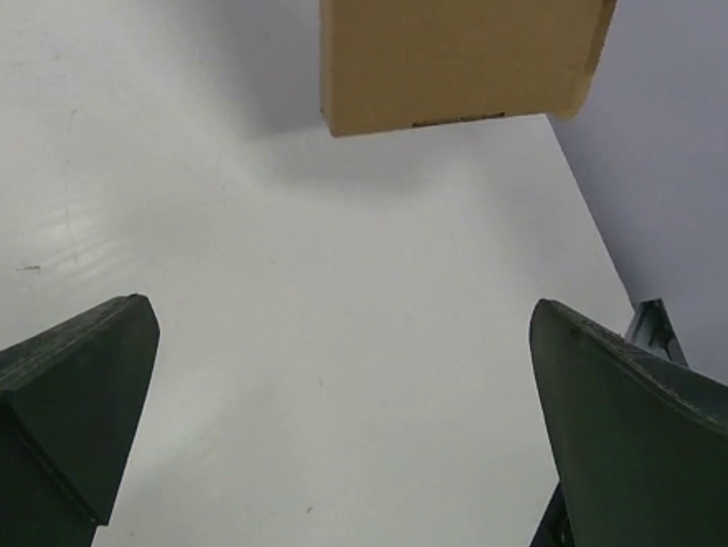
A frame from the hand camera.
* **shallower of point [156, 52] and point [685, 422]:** point [685, 422]
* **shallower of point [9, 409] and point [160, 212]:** point [9, 409]
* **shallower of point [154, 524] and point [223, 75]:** point [154, 524]
